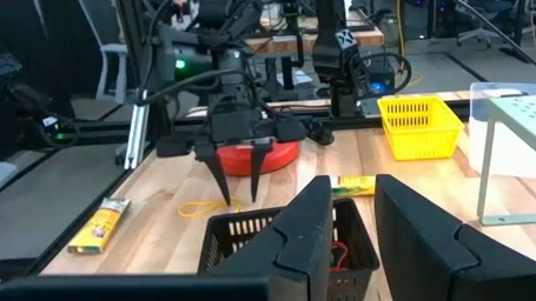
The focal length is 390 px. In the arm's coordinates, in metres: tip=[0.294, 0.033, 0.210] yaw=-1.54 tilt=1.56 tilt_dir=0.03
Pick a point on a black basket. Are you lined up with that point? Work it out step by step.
Black basket: pixel (235, 227)
Where the gripper would land, going straight down: below the picture
Gap right in the picture ≈ -0.121 m
Gap up in the picture ≈ 0.247 m
Picture right, in the arm's axes = (cos(yaw), sin(yaw)) = (cos(-1.54), sin(-1.54)) = (0.031, -1.000)
Picture up, in the arm's axes = (-sin(yaw), cos(yaw)) = (1.000, 0.031)
Move = gap right × picture right + gap up × picture up = -0.121 × (0.031, -1.000) + 0.247 × (1.000, 0.031) = (0.243, 0.129) m
Target = tip + move = (0.294, 0.033) + (0.243, 0.129) = (0.537, 0.162) m
Distance to move = √(0.243² + 0.129²) = 0.275 m
Lined up (within 0.02 m)? 0.275 ≥ 0.02, so no
